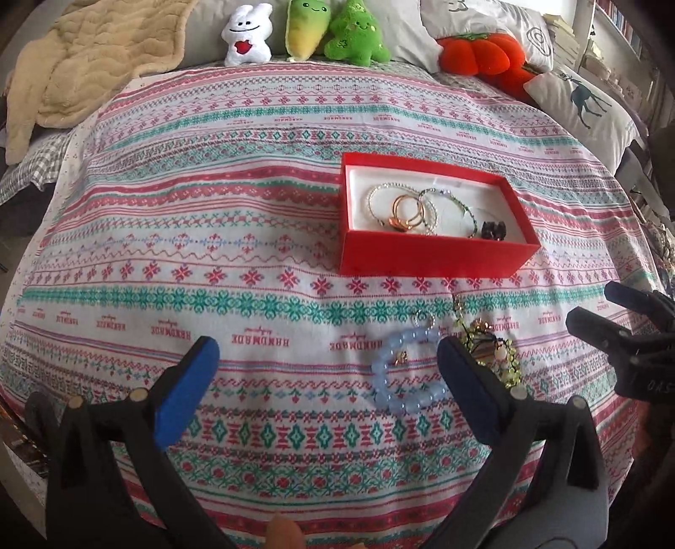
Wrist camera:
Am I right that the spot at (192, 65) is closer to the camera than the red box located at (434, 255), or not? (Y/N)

N.

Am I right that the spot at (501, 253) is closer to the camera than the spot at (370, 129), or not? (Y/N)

Y.

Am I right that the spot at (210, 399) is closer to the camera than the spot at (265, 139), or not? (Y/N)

Y.

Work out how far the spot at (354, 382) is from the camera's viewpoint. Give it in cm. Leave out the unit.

16.6

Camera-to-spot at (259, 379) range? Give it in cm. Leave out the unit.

15.9

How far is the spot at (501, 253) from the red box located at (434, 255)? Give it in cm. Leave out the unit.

6.3

